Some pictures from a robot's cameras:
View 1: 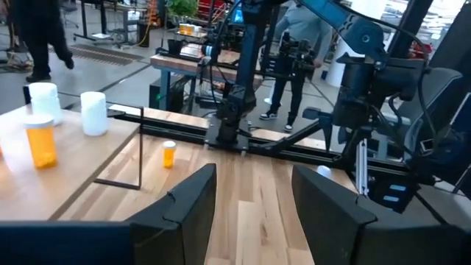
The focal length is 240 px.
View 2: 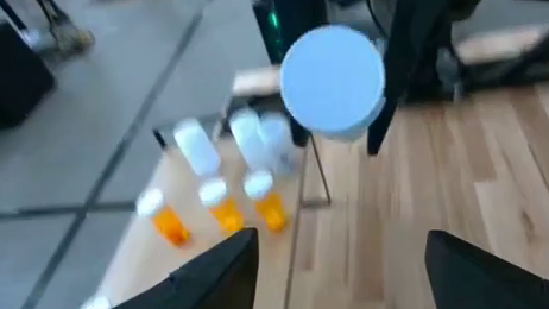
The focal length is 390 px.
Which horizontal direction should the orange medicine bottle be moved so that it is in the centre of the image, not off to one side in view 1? right
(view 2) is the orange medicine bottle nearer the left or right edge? left
